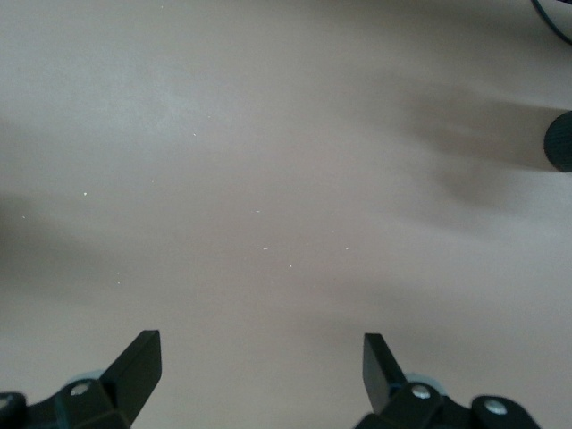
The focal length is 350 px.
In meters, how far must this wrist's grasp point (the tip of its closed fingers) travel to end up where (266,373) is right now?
0.45

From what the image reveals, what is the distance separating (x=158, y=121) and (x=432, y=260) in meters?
0.48

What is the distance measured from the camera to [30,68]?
1.688ft

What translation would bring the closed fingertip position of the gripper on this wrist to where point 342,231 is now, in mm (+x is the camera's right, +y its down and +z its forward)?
(96, -36, 380)

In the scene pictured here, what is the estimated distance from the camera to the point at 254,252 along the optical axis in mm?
545

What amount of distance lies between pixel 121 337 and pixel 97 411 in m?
0.53

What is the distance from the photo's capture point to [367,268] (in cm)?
55.0

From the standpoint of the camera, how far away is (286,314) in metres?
0.56

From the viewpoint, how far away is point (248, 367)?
0.56 metres

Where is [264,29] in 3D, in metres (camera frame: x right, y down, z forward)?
(-0.035, -0.280, 0.514)

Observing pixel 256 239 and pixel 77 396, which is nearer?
pixel 77 396

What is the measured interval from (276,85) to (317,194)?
0.18 m

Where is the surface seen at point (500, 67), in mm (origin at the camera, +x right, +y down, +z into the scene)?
(324, -227, 524)

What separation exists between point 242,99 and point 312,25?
0.498 feet

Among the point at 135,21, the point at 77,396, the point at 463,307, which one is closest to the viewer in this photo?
the point at 77,396

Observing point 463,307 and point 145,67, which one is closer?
point 145,67

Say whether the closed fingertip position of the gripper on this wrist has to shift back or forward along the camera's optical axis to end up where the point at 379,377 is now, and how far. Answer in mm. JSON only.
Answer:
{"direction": "back", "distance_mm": 42}

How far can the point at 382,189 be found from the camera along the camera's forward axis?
21.21 inches

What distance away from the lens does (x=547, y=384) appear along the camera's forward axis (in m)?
0.57

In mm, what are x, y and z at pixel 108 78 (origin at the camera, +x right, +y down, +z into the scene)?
(-271, -208, 517)

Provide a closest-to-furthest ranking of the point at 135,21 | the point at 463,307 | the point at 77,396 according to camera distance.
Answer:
the point at 77,396
the point at 135,21
the point at 463,307

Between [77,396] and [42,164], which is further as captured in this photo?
[42,164]

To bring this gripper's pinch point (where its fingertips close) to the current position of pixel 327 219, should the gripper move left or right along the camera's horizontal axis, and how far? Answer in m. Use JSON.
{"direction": "right", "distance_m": 0.072}

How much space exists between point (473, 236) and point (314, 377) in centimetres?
34.4

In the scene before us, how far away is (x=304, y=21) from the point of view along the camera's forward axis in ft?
1.69

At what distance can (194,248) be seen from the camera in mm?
543

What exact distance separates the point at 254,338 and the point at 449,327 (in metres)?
0.32
